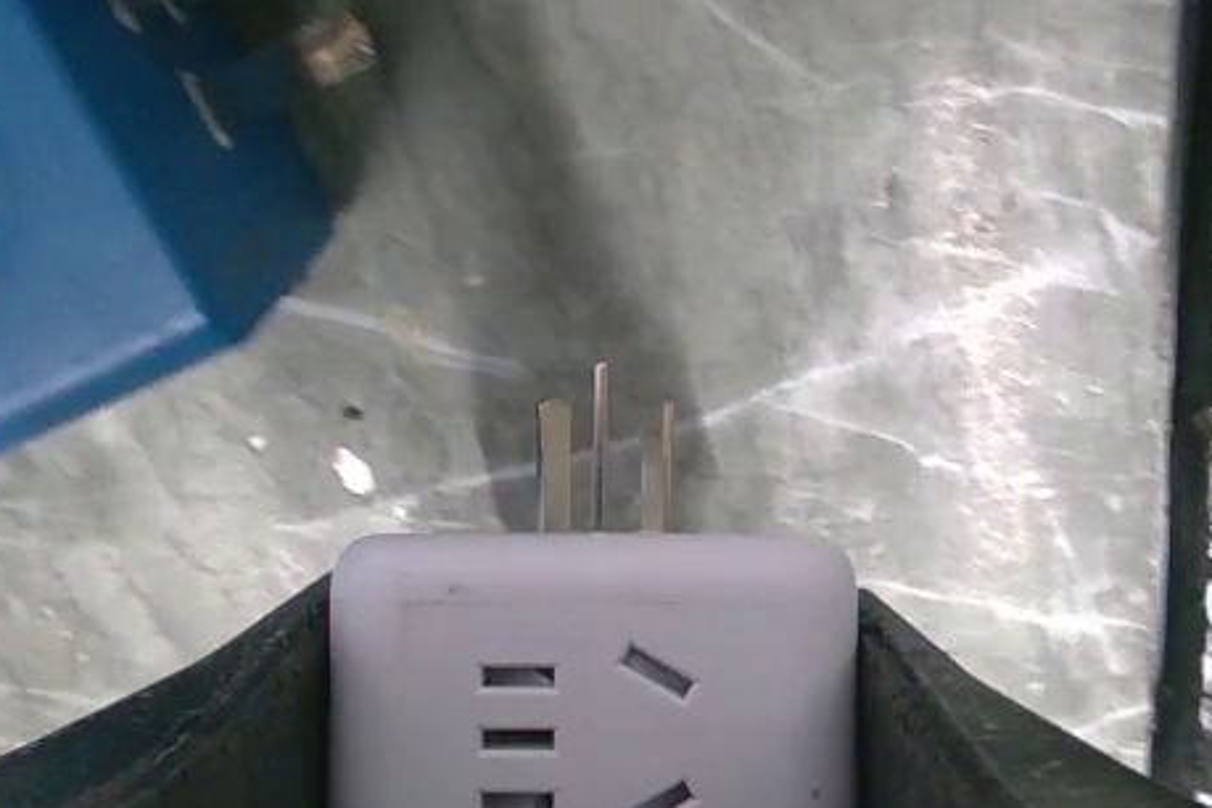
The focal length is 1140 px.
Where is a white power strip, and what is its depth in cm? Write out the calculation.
Location: (592, 679)
Edges: (331, 745), (851, 745)
Apparent size = 851 - 331 = 520 px
Real size ≈ 5.5 cm
Depth = focal length × real size / apparent size = 1140 × 5.5 / 520 = 12.1 cm
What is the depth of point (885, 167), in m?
0.171
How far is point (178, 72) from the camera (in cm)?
12.2
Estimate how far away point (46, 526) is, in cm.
18.4
